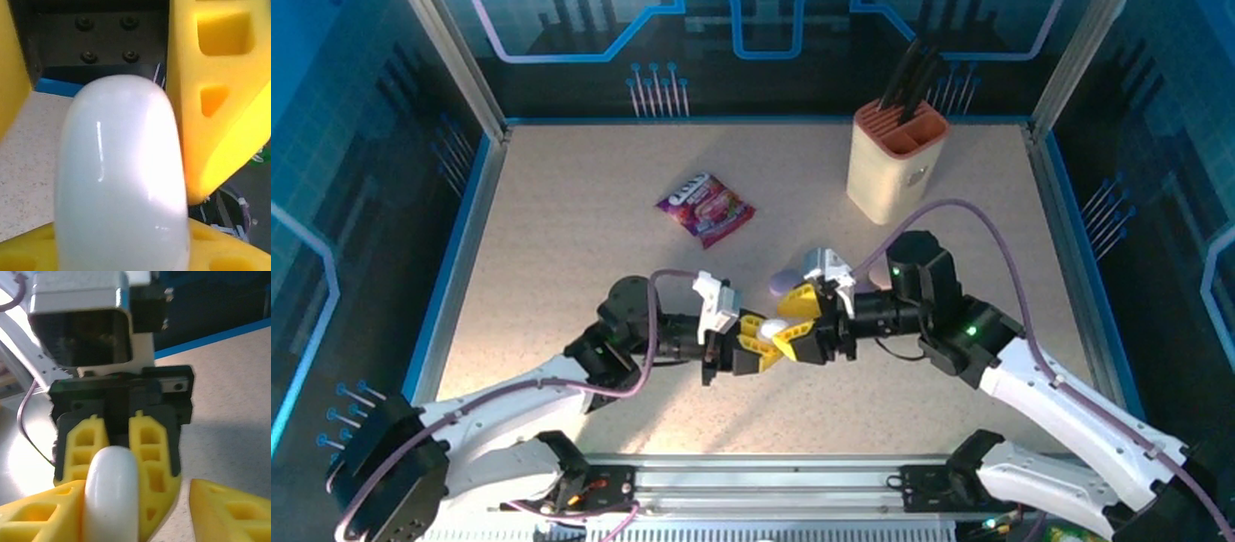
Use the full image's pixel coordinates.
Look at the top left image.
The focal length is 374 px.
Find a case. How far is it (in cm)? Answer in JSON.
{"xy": [121, 192], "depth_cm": 5.3}
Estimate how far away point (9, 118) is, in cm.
10.4
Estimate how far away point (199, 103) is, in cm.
6.6
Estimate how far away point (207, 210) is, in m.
0.47
